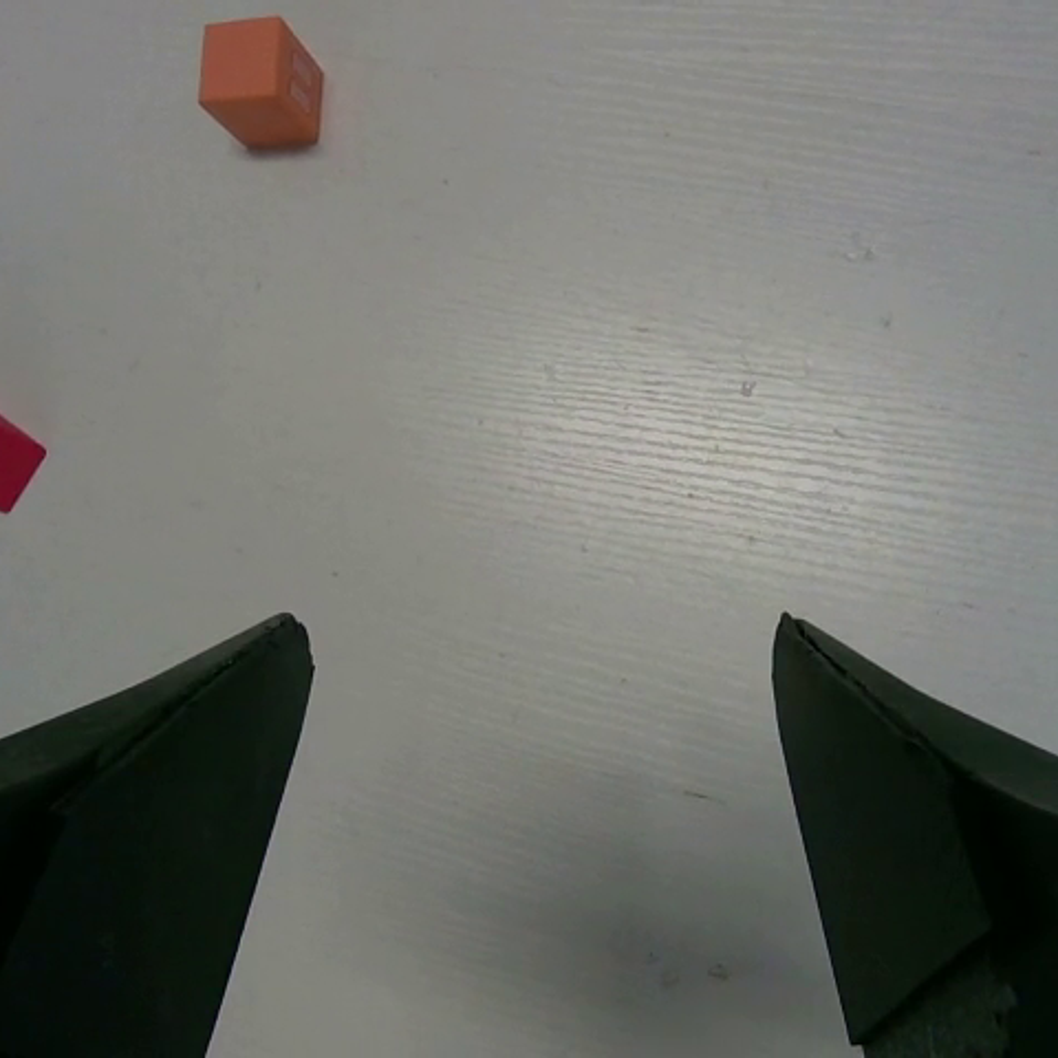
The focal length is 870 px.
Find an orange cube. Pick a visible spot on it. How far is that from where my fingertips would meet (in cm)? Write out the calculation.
Where the fingertips would meet: at (539, 638), depth ≈ 14.9 cm
Orange cube: at (258, 87), depth ≈ 28.7 cm
Forward = object depth − fingertip depth = 28.7 − 14.9 = 13.8 cm
Right of the fingertips ≈ -10.0 cm
Down from the fingertips ≈ -17.0 cm
Distance = √(forward² + right² + down²) = √(13.8² + (-10.0)² + (-17.0)²) = 24.1 cm
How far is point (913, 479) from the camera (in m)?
0.262
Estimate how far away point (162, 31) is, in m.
0.333
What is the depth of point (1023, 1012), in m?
0.071
